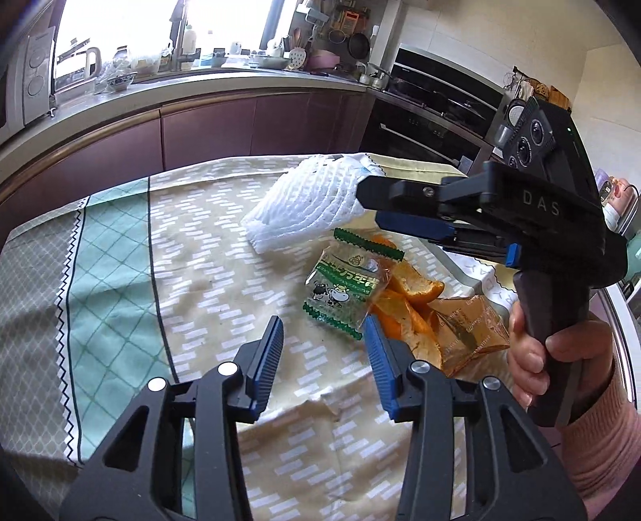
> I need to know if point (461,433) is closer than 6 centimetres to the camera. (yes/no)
No.
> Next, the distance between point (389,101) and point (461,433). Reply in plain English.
Just about 165.9 centimetres.
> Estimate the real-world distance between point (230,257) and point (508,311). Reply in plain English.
approx 28.9 centimetres
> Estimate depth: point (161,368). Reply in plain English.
Around 11.4 centimetres.
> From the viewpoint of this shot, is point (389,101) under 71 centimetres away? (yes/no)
No.
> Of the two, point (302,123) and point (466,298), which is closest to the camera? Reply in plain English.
Point (466,298) is in front.
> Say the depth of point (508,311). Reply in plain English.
21.3 centimetres or so.
